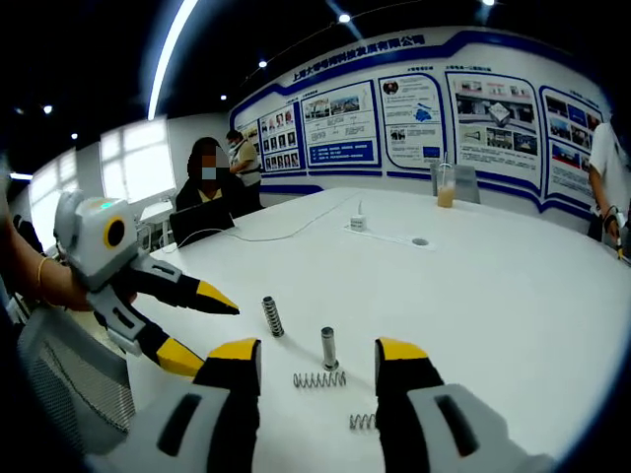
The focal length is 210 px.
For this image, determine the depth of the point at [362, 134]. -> about 2.163 m
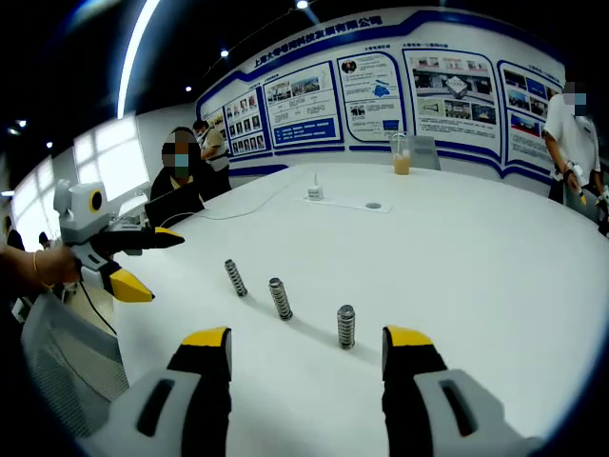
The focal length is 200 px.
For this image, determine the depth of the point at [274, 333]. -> about 0.206 m
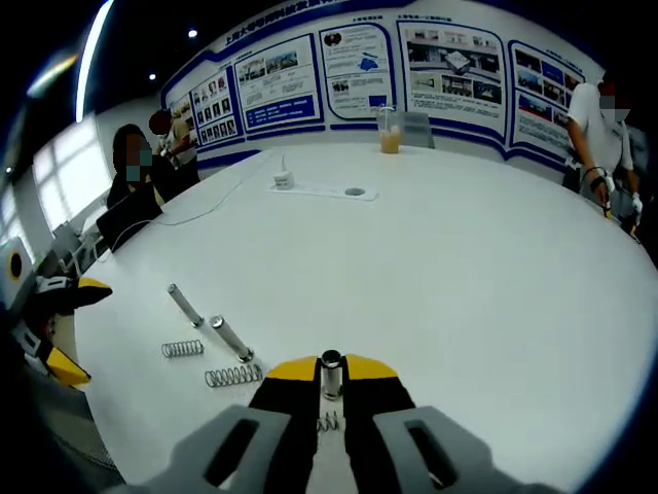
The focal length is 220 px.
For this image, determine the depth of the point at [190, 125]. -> about 2.665 m
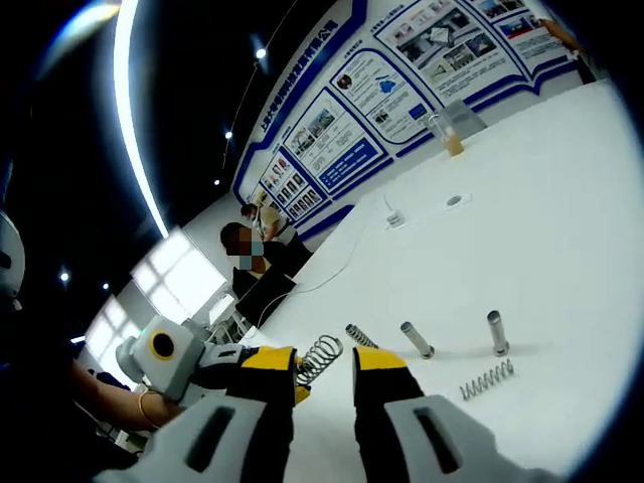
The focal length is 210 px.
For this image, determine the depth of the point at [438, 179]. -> about 0.590 m
